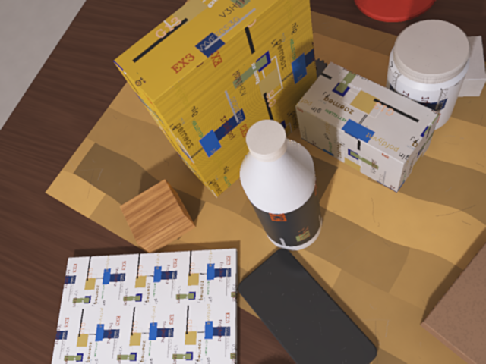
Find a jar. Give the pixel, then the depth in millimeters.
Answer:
(430, 65), 450 millimeters

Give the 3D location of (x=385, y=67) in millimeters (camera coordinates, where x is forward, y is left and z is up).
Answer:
(587, -178, 143)

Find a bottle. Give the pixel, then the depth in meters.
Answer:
(281,186), 0.380 meters

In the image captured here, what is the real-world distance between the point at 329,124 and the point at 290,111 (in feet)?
0.21

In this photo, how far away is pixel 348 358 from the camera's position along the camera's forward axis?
45.3cm

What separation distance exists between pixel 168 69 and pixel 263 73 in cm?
10.5

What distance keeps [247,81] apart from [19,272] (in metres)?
0.37

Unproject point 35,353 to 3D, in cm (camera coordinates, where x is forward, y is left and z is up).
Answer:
(52.7, 23.3, -19.2)

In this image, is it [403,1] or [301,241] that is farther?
[403,1]

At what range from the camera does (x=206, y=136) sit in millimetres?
458

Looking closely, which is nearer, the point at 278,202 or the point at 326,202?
the point at 278,202

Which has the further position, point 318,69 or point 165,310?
point 318,69

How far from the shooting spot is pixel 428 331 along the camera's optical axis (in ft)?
1.49

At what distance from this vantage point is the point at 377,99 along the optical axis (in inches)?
19.20

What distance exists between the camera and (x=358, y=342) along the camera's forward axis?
1.498ft

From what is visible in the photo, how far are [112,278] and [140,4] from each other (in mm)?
426

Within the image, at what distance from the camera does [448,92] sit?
0.47 metres

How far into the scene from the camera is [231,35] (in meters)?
0.39

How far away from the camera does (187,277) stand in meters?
0.52
